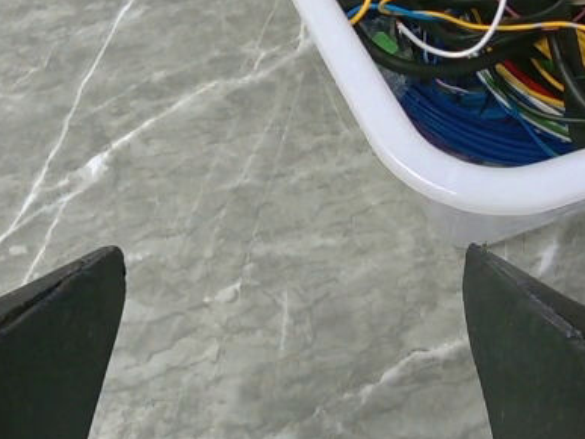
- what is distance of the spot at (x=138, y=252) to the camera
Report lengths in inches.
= 11.0
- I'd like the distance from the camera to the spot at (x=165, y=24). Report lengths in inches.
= 14.2
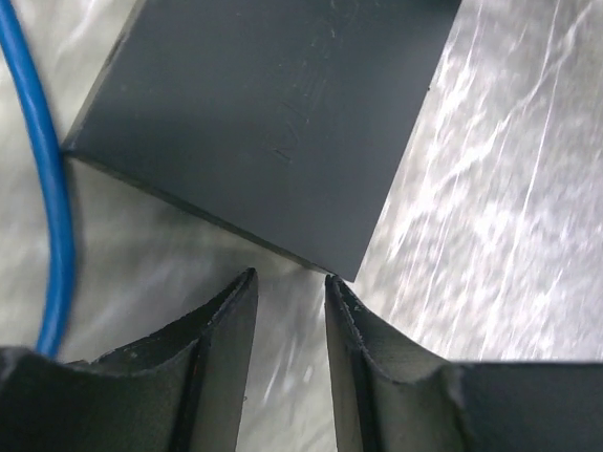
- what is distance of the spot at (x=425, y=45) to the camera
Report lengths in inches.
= 6.2
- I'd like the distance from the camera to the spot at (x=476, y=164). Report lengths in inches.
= 9.1
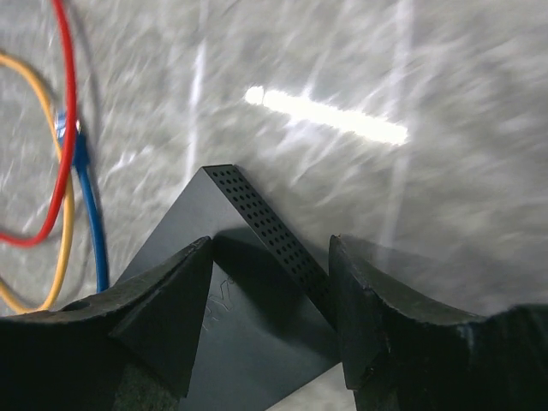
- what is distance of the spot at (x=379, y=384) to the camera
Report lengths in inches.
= 2.9
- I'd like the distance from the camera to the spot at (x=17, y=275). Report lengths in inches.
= 11.5
